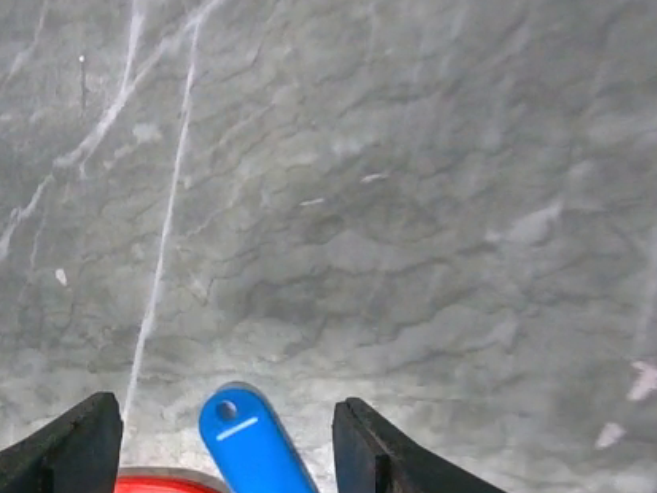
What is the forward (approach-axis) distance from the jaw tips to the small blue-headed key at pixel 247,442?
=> 0.8 centimetres or so.
